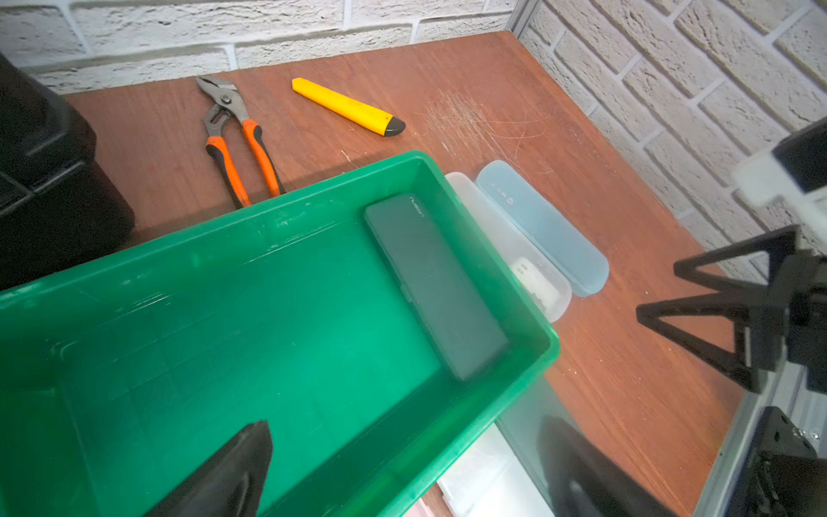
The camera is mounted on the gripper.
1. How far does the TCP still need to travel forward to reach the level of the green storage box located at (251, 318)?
That'd be 15.2 cm.
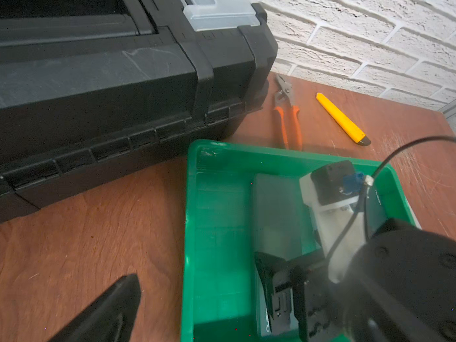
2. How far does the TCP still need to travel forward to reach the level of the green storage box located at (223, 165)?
That'd be 22.8 cm.
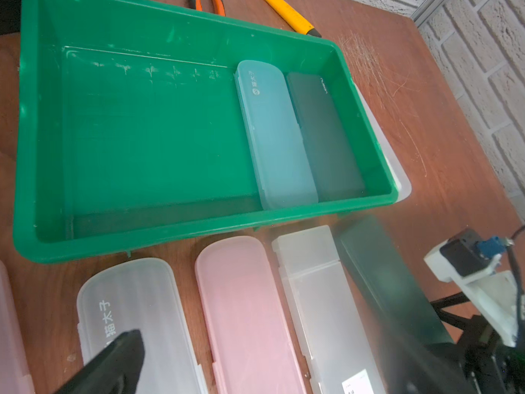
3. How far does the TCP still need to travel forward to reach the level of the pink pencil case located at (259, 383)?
That'd be 7.0 cm.
